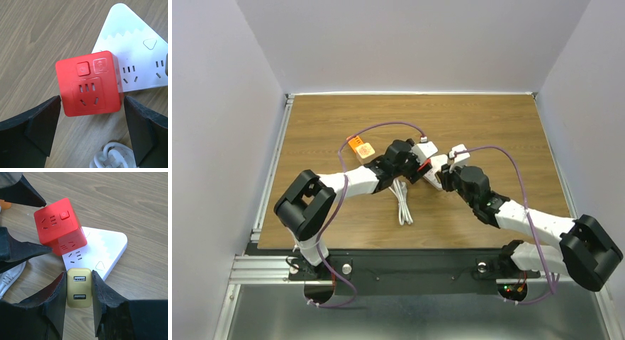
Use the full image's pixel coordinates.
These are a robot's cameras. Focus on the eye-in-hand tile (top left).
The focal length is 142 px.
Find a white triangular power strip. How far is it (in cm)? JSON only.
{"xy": [136, 45], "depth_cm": 18.1}
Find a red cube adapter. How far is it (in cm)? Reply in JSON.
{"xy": [88, 83], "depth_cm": 13.7}
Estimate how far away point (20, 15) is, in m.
0.282
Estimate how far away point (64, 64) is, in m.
0.140
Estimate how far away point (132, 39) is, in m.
0.181
